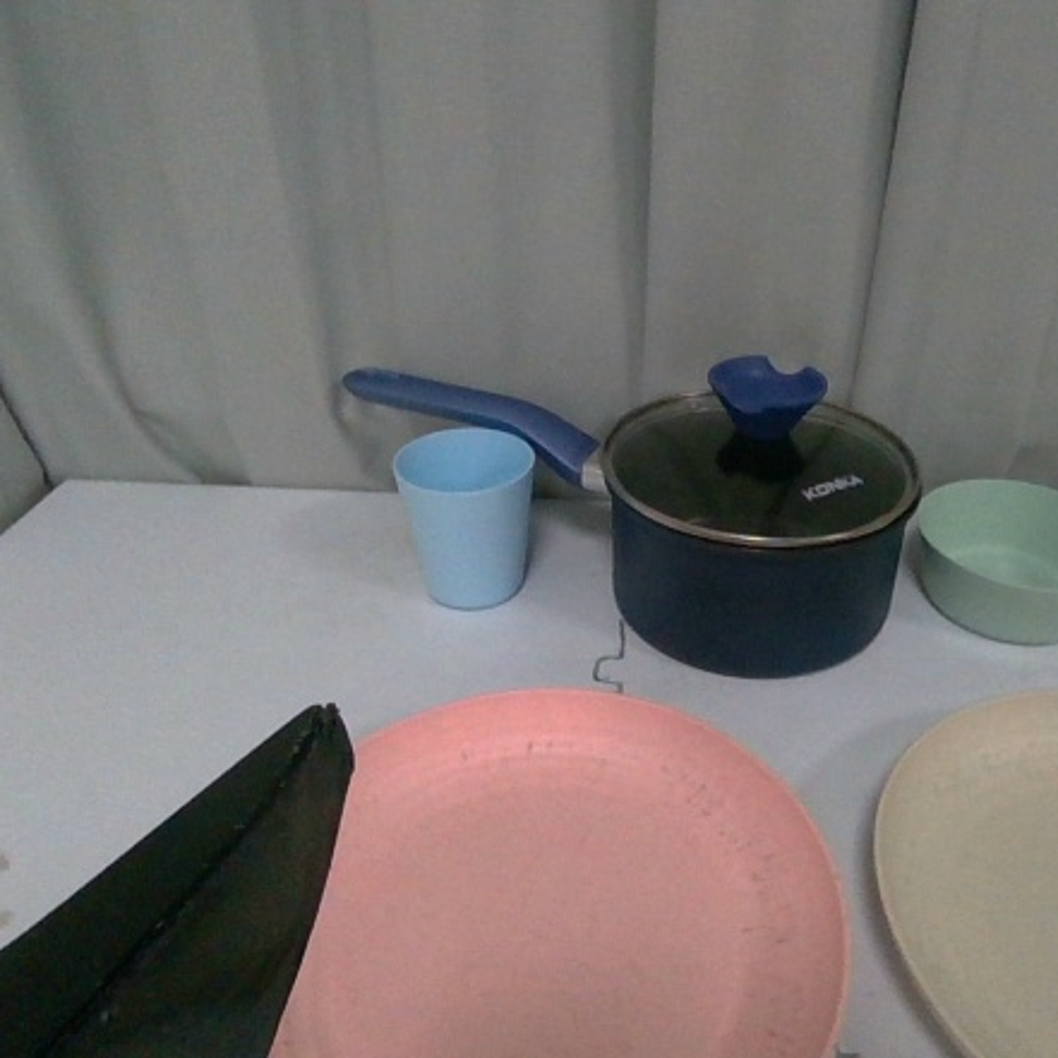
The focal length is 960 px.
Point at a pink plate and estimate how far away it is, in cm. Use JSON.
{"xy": [576, 884], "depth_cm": 38.8}
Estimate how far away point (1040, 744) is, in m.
0.445
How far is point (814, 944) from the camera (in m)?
0.345
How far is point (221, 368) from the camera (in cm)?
59.6
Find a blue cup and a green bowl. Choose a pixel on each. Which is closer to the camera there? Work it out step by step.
Blue cup: pixel (459, 548), depth ≈ 52.0 cm
Green bowl: pixel (1025, 560), depth ≈ 59.9 cm
Compare the depths: 52.0 < 59.9
Closer to the camera: blue cup
